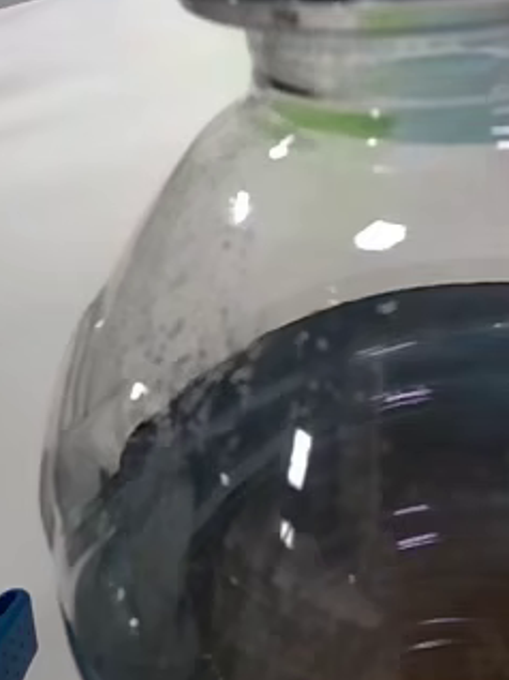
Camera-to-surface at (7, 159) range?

About 0.56 m.

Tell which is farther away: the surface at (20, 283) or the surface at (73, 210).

The surface at (73, 210) is the farther one.

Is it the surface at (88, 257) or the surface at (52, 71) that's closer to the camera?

The surface at (88, 257) is nearer the lens.

